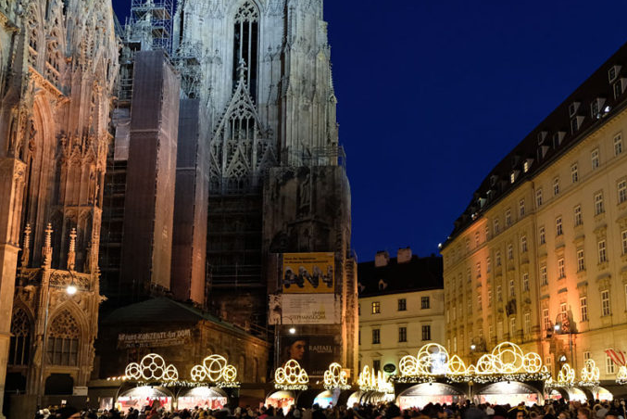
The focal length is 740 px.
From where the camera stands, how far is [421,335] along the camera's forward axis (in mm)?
70887

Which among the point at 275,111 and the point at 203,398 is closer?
the point at 203,398

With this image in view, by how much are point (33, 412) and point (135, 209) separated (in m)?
19.7

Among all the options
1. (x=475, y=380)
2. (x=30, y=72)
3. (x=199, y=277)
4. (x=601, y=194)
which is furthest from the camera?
(x=199, y=277)

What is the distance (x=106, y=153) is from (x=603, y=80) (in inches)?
1148

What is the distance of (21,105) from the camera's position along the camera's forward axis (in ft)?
104

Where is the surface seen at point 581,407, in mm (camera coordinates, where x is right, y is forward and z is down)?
(5197, 13860, 3841)

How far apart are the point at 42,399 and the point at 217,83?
39.7 metres

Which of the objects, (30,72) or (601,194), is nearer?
(30,72)

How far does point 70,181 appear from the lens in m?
37.7

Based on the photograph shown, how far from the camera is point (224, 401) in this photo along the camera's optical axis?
98.5 feet

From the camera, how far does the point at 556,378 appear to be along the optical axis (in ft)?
136

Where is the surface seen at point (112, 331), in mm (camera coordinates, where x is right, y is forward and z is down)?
(-10680, 39780, 6511)

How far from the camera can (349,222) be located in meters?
69.3

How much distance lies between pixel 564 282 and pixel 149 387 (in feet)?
85.0

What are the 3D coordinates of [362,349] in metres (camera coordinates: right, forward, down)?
(5.06, 75.24, 14.48)

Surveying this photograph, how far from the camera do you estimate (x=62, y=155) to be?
37.7m

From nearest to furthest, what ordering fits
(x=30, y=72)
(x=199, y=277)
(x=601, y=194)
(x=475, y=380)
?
(x=475, y=380) < (x=30, y=72) < (x=601, y=194) < (x=199, y=277)

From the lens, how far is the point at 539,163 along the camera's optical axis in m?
48.5

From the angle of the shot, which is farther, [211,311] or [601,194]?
[211,311]

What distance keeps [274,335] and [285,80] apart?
21547 mm

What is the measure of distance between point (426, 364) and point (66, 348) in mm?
16472

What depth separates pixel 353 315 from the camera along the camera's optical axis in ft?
206
